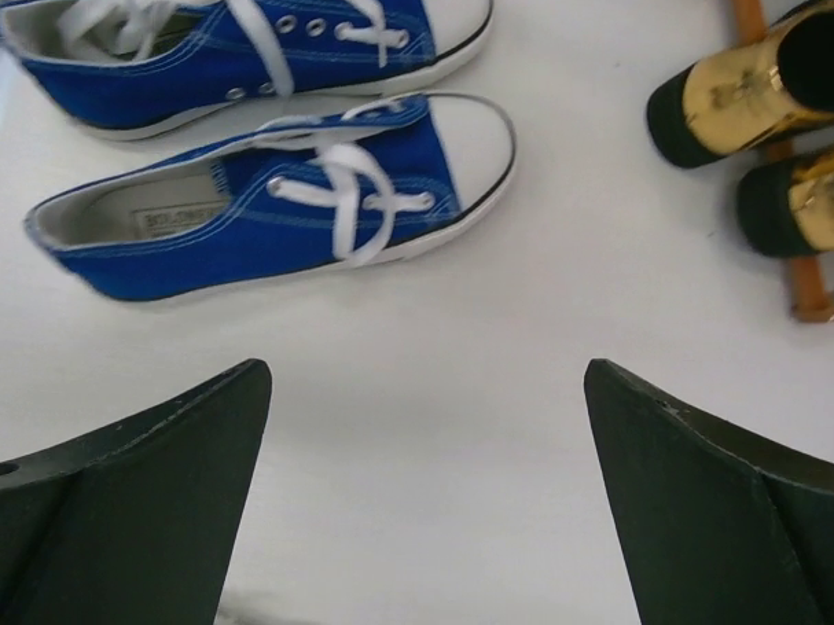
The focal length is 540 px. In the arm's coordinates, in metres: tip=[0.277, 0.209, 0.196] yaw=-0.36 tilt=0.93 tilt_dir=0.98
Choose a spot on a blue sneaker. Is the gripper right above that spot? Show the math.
Blue sneaker: at (139, 55)
Spot straight below the gripper: (339, 340)
Gap right in the picture ~ -0.100 m
Gap up in the picture ~ 0.133 m
Picture right, in the arm's axes = (cos(yaw), sin(yaw)) = (cos(-0.36), sin(-0.36)) = (0.936, -0.352)
Picture up, in the arm's axes = (-sin(yaw), cos(yaw)) = (0.352, 0.936)
Move = gap right * picture right + gap up * picture up = -0.100 * (0.936, -0.352) + 0.133 * (0.352, 0.936) = (-0.047, 0.160) m
Target = tip + move = (0.277, 0.209) + (-0.047, 0.160) = (0.230, 0.369) m
Distance to move = sqrt((-0.047)**2 + 0.160**2) = 0.167 m
Lined up (within 0.02 m)? 0.167 >= 0.02, so no
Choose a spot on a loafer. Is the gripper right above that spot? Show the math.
Loafer: at (811, 205)
Spot straight below the gripper: (339, 340)
Gap right in the picture ~ 0.283 m
Gap up in the picture ~ 0.086 m
Picture right, in the arm's axes = (cos(yaw), sin(yaw)) = (cos(-0.36), sin(-0.36)) = (0.936, -0.352)
Picture up, in the arm's axes = (-sin(yaw), cos(yaw)) = (0.352, 0.936)
Move = gap right * picture right + gap up * picture up = 0.283 * (0.936, -0.352) + 0.086 * (0.352, 0.936) = (0.295, -0.019) m
Target = tip + move = (0.277, 0.209) + (0.295, -0.019) = (0.572, 0.190) m
Distance to move = sqrt(0.295**2 + (-0.019)**2) = 0.296 m
Lined up (within 0.02 m)? 0.296 >= 0.02, so no
